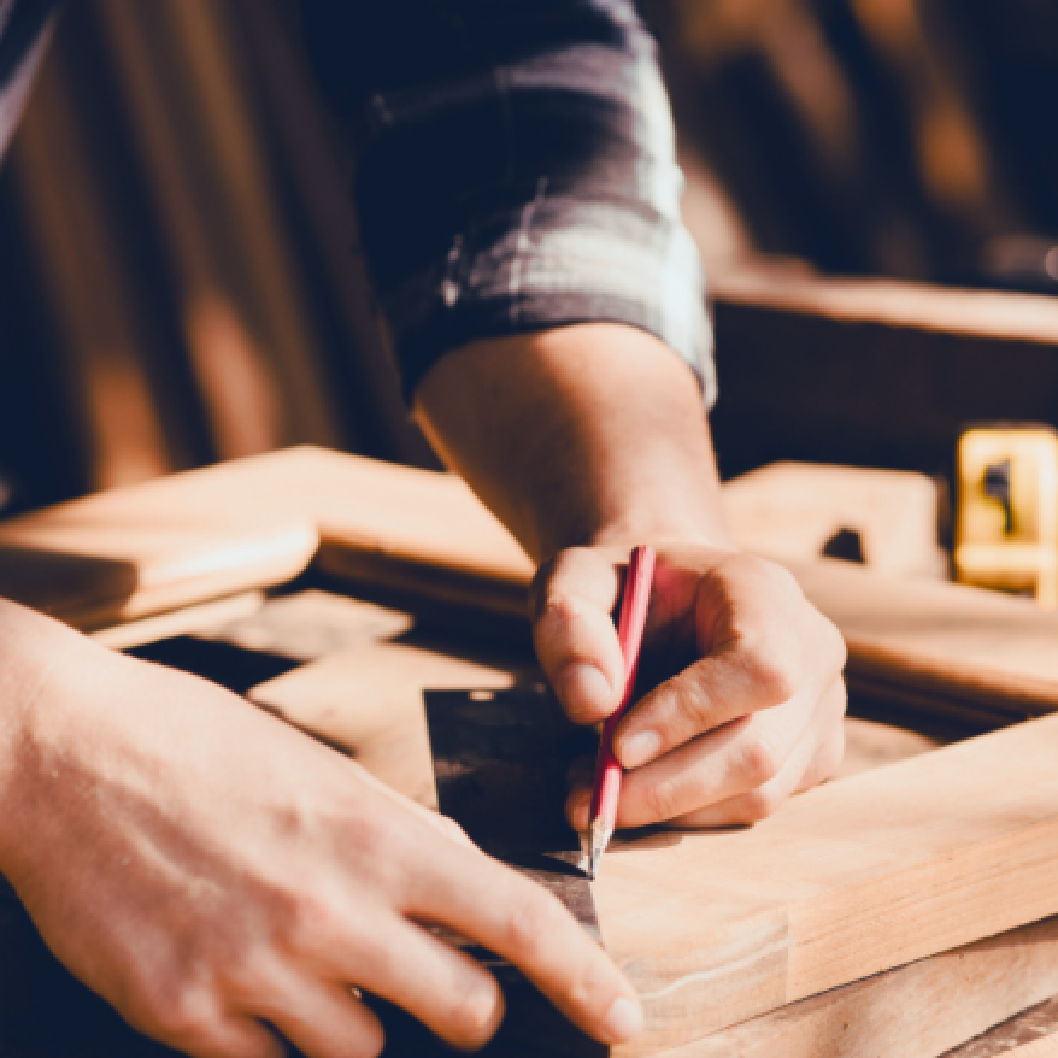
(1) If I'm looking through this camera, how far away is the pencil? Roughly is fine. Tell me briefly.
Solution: The pencil sits about 0.78 metres away.
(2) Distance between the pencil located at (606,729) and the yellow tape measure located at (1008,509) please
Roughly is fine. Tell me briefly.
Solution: Around 0.43 metres, point to point.
